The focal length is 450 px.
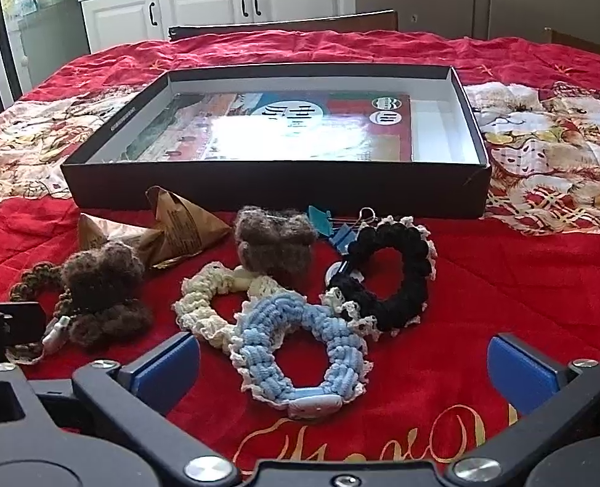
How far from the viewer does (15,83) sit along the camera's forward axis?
166.1cm

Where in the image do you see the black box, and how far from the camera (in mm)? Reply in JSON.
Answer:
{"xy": [279, 191], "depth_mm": 306}

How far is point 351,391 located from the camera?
0.191 metres

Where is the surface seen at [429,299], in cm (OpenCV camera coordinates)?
(7.0, 3.1, 24.3)

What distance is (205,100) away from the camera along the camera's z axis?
1.572 ft

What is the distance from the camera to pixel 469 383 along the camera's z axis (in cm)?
19.6

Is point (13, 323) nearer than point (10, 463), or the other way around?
point (10, 463)

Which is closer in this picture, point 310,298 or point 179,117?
point 310,298

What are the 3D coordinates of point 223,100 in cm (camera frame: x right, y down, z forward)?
(-8.5, -15.3, 47.6)

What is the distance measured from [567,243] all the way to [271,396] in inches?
8.25

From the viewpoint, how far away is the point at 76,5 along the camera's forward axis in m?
1.974

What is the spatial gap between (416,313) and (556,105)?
35.1cm

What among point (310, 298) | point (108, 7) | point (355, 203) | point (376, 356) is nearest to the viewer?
point (376, 356)

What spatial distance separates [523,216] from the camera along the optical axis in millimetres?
289

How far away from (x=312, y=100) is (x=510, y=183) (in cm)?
22.4

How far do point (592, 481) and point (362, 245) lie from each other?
214mm

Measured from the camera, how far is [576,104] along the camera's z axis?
0.428 metres

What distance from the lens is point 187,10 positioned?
180.4cm
